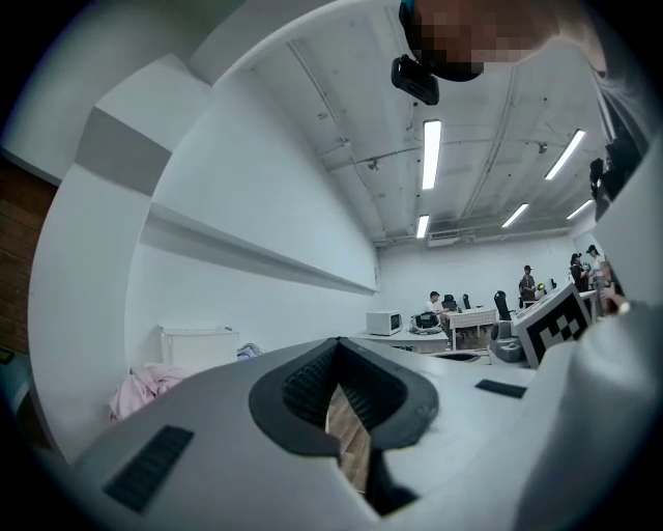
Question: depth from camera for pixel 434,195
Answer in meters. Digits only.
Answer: 3.07

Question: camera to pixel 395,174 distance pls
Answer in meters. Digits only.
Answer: 2.51

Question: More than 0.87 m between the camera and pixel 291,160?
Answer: Yes.

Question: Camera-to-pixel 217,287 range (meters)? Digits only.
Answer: 0.80

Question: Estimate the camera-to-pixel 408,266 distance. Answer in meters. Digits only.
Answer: 4.87

